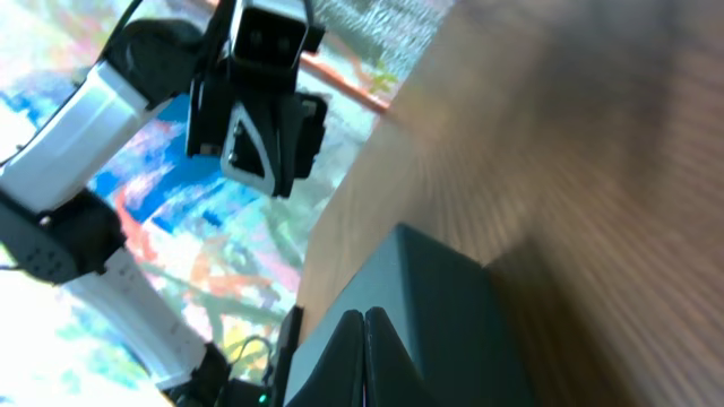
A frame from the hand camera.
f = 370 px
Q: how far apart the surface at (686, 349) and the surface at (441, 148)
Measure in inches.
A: The distance is about 14.0in.
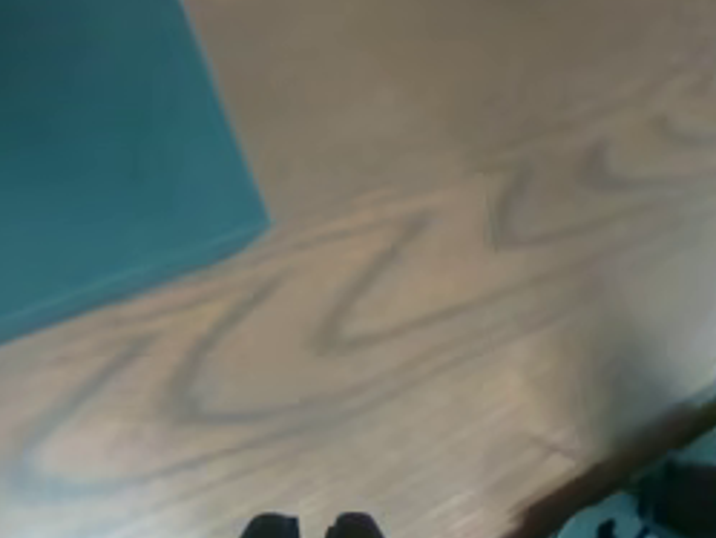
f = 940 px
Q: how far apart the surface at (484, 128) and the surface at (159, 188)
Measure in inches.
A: The distance is about 10.4in.
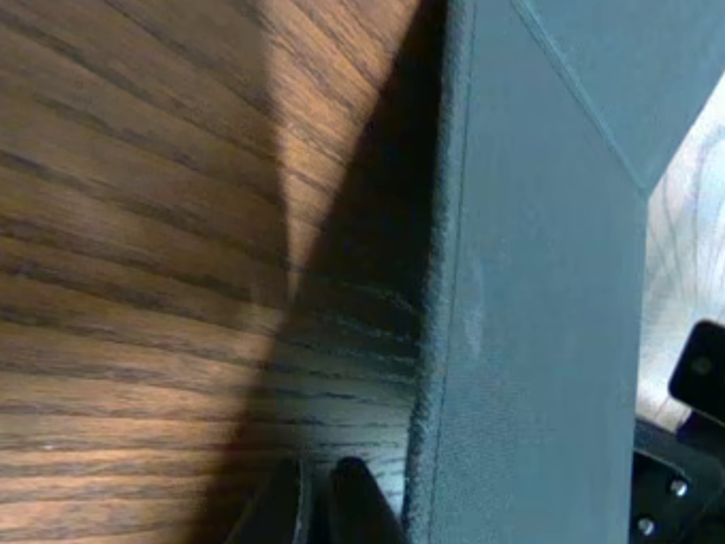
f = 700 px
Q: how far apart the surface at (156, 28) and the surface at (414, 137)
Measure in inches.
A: The distance is about 2.4in.
